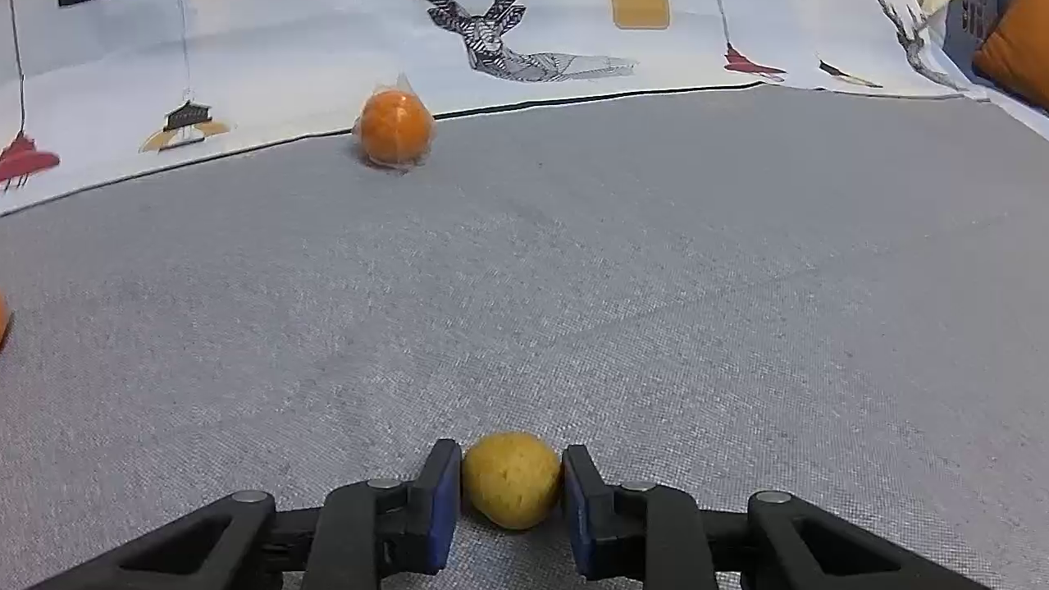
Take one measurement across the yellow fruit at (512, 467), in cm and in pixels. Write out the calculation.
Physical span ≈ 2.3 cm
Edge pixels: (512, 431), (512, 531)
Span in pixels = 531 - 431 = 100 px
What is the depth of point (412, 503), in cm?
10.4
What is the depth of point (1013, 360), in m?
0.199
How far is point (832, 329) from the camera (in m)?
0.212
